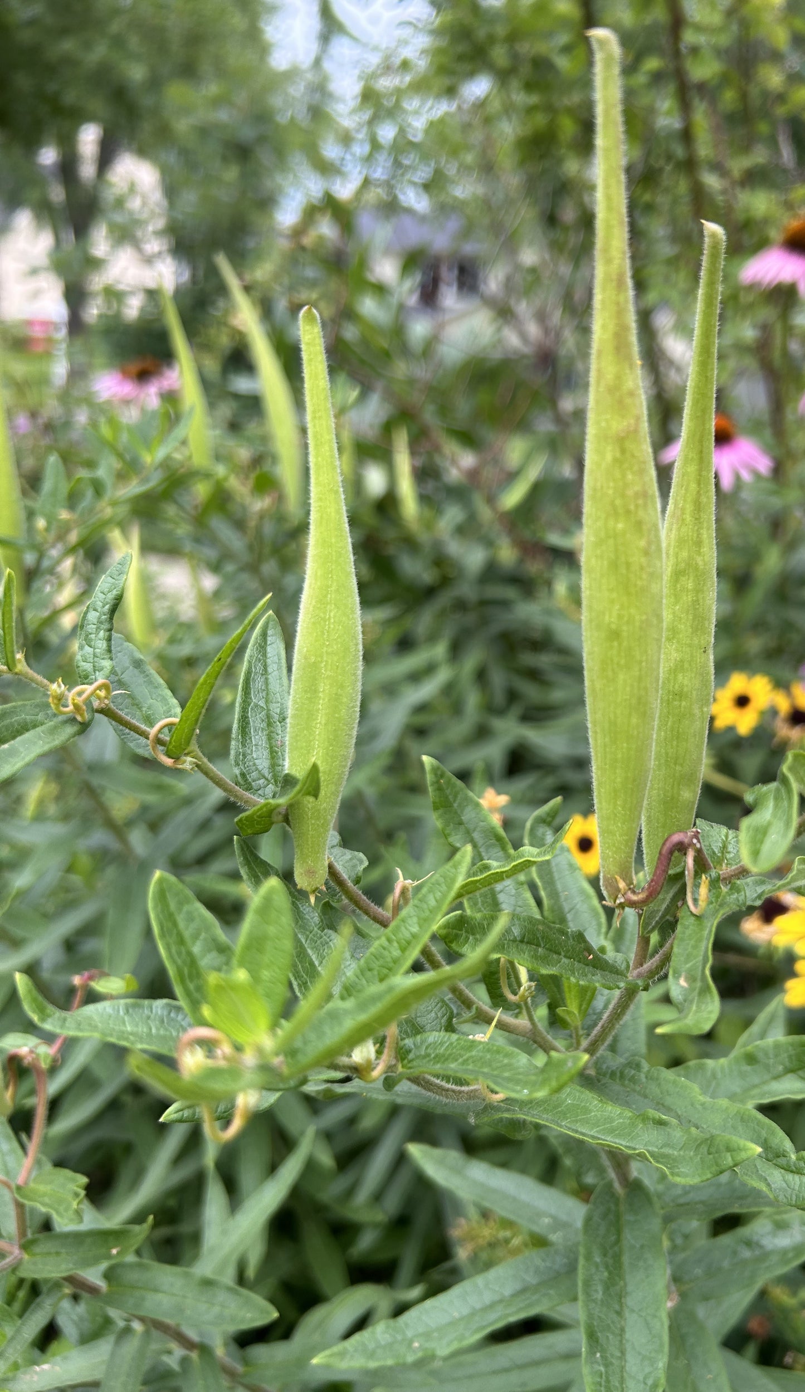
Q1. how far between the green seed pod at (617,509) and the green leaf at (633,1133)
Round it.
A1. 0.09 m.

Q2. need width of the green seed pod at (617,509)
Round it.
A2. 0.01 m.

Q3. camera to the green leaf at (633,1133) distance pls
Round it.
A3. 0.19 m.

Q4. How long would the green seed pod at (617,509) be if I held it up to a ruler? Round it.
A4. 0.12 m.

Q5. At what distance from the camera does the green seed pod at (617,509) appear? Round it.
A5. 0.18 m.

